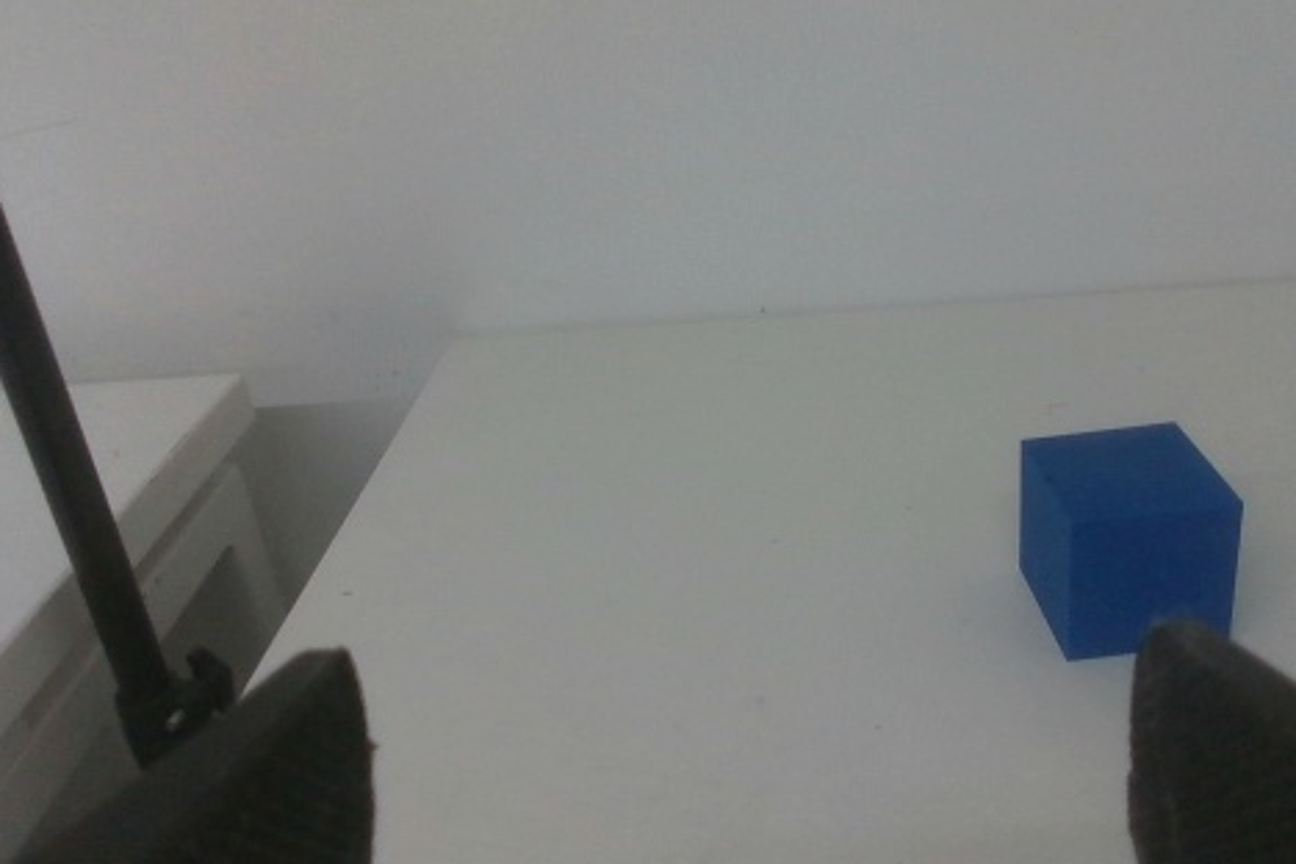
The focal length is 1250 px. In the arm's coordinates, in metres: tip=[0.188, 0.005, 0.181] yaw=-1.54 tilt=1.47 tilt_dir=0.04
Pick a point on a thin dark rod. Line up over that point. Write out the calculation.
Thin dark rod: pixel (15, 350)
Where the gripper would land: below the picture
Offset right in the picture ≈ -0.249 m
Offset up in the picture ≈ 0.302 m
Picture right, in the arm's axes = (cos(yaw), sin(yaw)) = (cos(-1.54), sin(-1.54)) = (0.031, -1.000)
Picture up, in the arm's axes = (-sin(yaw), cos(yaw)) = (1.000, 0.031)
Move = offset right · picture right + offset up · picture up = -0.249 · (0.031, -1.000) + 0.302 · (1.000, 0.031) = (0.294, 0.258) m
Goal = tip + move = (0.188, 0.005) + (0.294, 0.258) = (0.482, 0.263) m
Length of the move = √(0.294² + 0.258²) = 0.391 m
Already lined up (within 0.02 m)? 0.391 ≥ 0.02, so no
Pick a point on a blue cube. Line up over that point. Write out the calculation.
Blue cube: pixel (1128, 538)
Where the gripper would land: below the picture
Offset right in the picture ≈ 0.106 m
Offset up in the picture ≈ 0.215 m
Picture right, in the arm's axes = (cos(yaw), sin(yaw)) = (cos(-1.54), sin(-1.54)) = (0.031, -1.000)
Picture up, in the arm's axes = (-sin(yaw), cos(yaw)) = (1.000, 0.031)
Move = offset right · picture right + offset up · picture up = 0.106 · (0.031, -1.000) + 0.215 · (1.000, 0.031) = (0.218, -0.099) m
Goal = tip + move = (0.188, 0.005) + (0.218, -0.099) = (0.406, -0.094) m
Length of the move = √(0.218² + (-0.099)²) = 0.239 m
Already lined up (within 0.02 m)? 0.239 ≥ 0.02, so no
